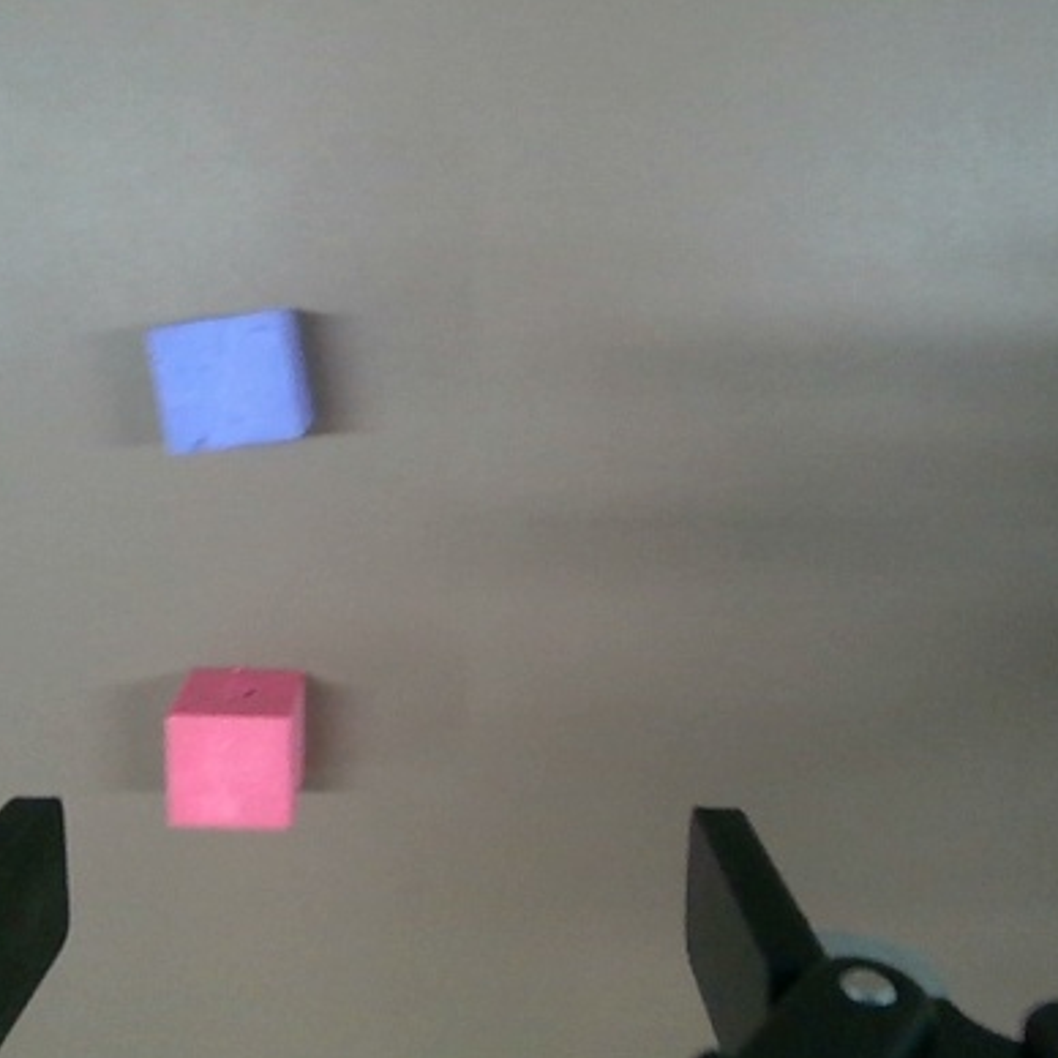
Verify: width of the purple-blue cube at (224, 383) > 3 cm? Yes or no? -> yes
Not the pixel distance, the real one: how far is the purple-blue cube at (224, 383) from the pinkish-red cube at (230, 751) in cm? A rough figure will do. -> about 18 cm
